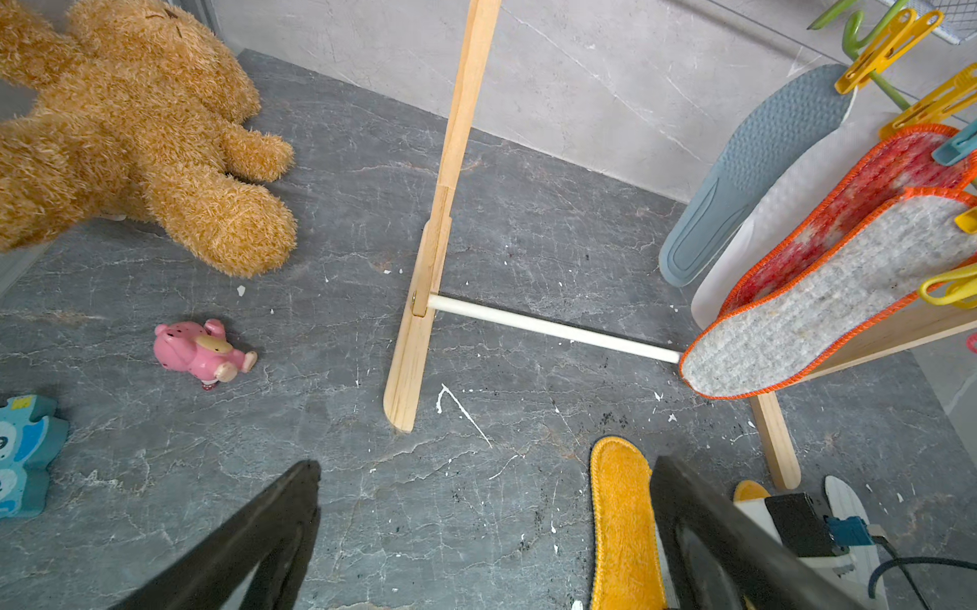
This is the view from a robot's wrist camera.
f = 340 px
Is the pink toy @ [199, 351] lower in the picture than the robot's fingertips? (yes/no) No.
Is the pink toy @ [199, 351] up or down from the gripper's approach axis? To aim directly at the pink toy @ [199, 351], the end effector must shift, in its own frame, down.
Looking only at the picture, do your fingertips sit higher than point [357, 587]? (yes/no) Yes.
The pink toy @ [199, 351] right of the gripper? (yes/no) no
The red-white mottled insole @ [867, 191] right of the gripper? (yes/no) yes
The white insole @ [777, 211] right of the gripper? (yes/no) yes
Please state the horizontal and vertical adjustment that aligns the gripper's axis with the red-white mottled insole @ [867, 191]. It's 281 mm to the right and 36 mm up.
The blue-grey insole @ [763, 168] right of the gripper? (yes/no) yes
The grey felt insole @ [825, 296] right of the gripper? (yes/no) yes
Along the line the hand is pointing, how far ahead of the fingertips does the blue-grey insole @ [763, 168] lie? That'd be 289 mm.
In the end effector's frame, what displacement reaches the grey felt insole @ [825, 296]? In the gripper's own frame, the offset from the fingertips to the grey felt insole @ [825, 296] is 264 mm to the right, 35 mm down and 173 mm forward.
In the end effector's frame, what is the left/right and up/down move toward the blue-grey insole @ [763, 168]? The in-plane displacement from the gripper axis to the blue-grey insole @ [763, 168] amounts to 272 mm to the right and 38 mm up.
